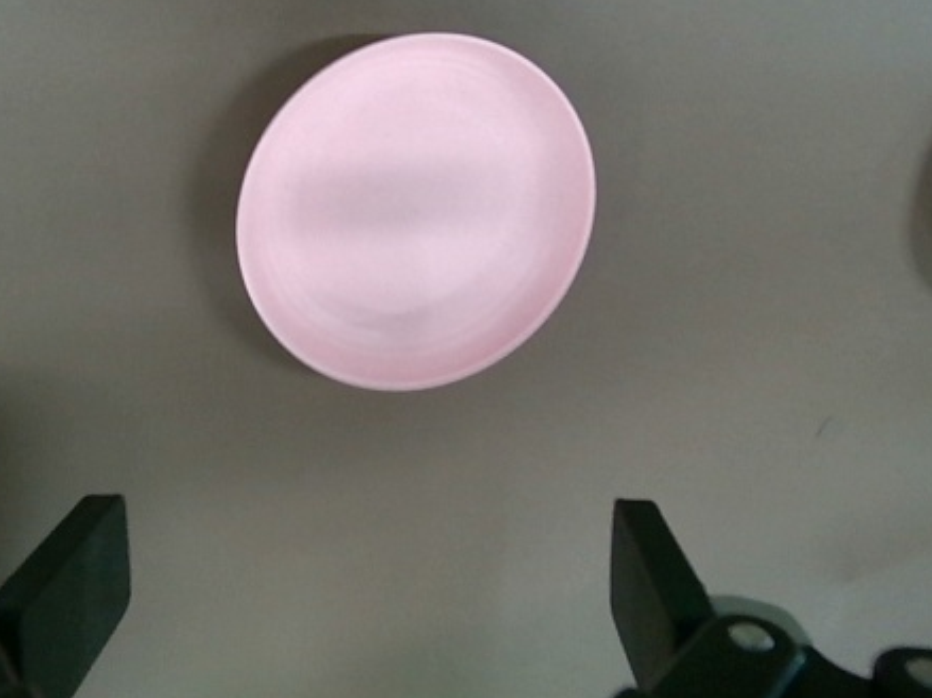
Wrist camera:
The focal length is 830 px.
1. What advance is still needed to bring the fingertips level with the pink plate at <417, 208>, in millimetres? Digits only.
300
